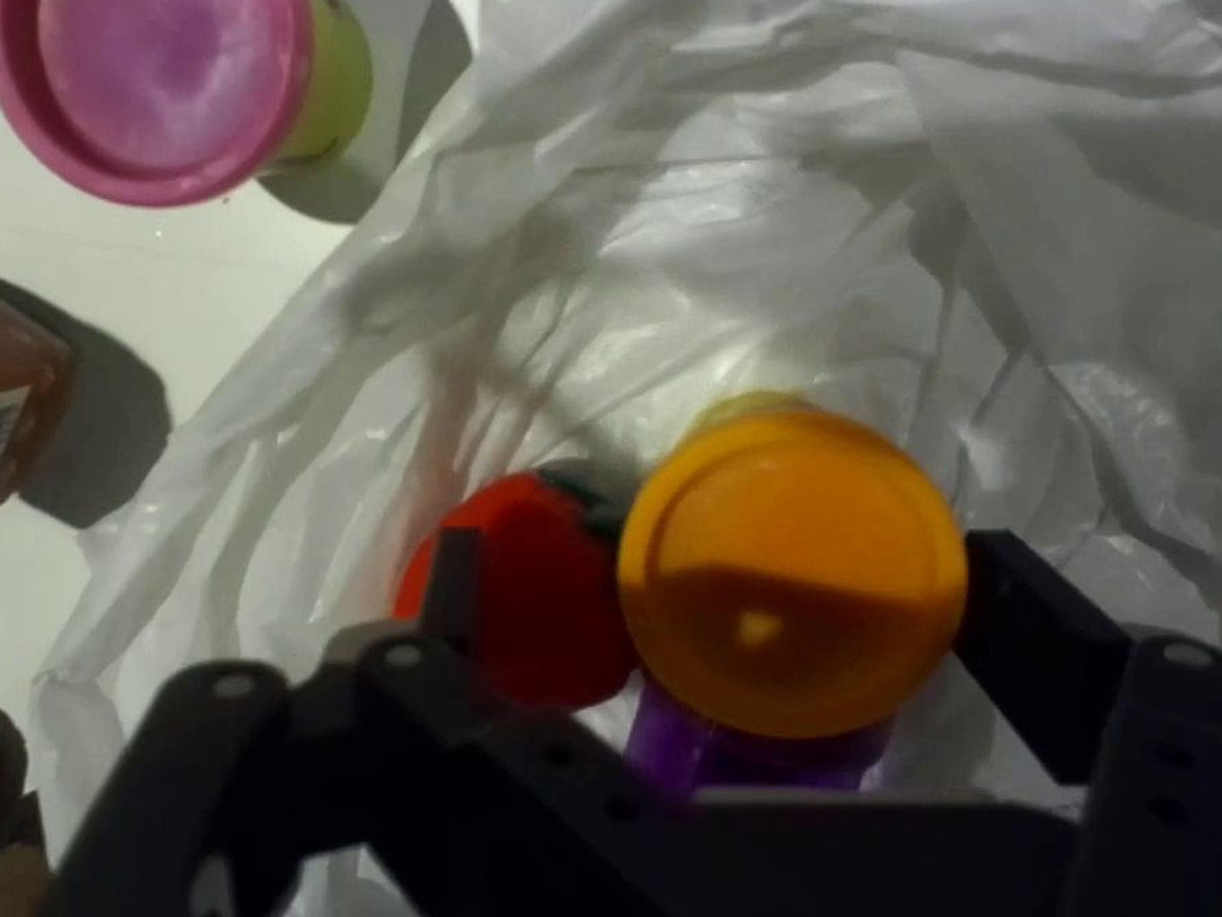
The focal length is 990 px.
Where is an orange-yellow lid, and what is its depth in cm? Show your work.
Location: (790, 552)
Edge pixels: (667, 458), (910, 691)
Size in pixels = sqrt((910 - 667)^2 + (691 - 458)^2) = 337 px
Physical size ≈ 5.0 cm
Depth = focal length * physical size / size in pixels = 990 * 5.0 / 337 = 14.7 cm
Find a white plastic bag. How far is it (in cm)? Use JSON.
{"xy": [964, 186], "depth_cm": 16.6}
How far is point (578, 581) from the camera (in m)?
0.175
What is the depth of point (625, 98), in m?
0.146
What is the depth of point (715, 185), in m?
0.185
